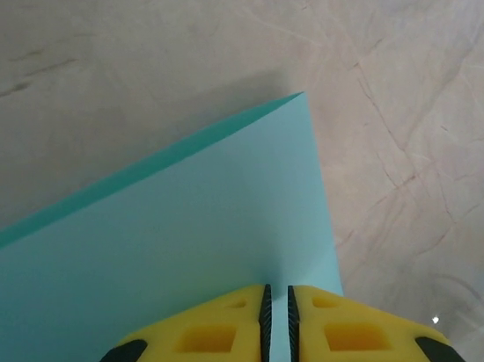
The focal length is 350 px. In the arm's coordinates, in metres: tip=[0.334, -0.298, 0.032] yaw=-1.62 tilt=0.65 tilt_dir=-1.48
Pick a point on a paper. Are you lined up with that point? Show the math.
Paper: at (202, 249)
Going straight down, the gripper lands at: (276, 299)
Offset right in the picture ≈ -0.019 m
Offset up in the picture ≈ 0.025 m
Picture right, in the arm's axes = (cos(yaw), sin(yaw)) = (cos(-1.62), sin(-1.62)) = (-0.049, -0.999)
Picture up, in the arm's axes = (-sin(yaw), cos(yaw)) = (0.999, -0.049)
Move = offset right · picture right + offset up · picture up = -0.019 · (-0.049, -0.999) + 0.025 · (0.999, -0.049) = (0.026, 0.018) m
Target = tip + move = (0.334, -0.298) + (0.026, 0.018) = (0.360, -0.280) m
Distance to move = √(0.026² + 0.018²) = 0.032 m
Lined up (within 0.02 m)? 0.032 ≥ 0.02, so no
